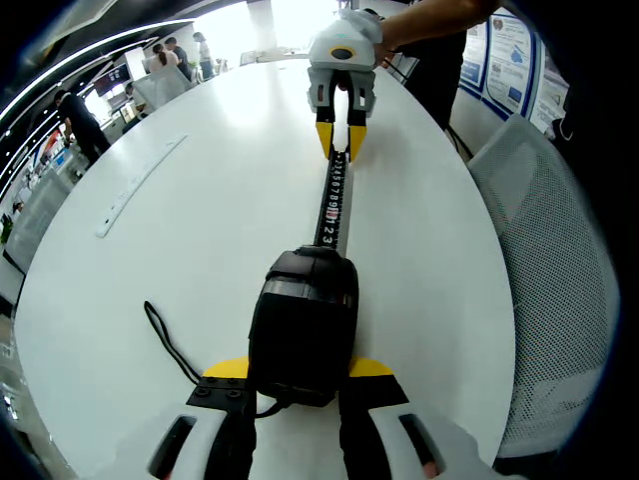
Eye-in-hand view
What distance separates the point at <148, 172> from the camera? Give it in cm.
31.3 centimetres
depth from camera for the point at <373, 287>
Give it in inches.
6.9 inches
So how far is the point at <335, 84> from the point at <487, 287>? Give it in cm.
30.8 centimetres
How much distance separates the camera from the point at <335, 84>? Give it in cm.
21.7 centimetres
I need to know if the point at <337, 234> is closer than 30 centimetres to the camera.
yes
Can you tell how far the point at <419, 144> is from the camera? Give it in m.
0.302 metres
